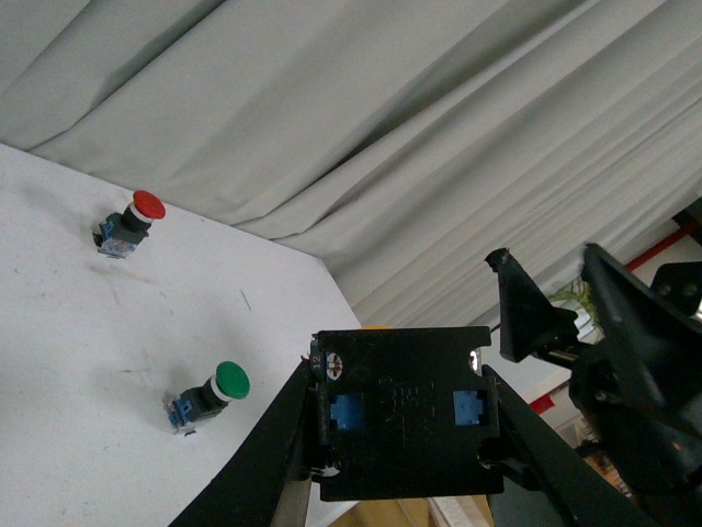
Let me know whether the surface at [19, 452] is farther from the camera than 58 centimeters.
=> no
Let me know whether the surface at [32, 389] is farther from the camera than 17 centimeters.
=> yes
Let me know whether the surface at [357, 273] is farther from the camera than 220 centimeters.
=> no
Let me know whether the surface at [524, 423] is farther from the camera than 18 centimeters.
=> no
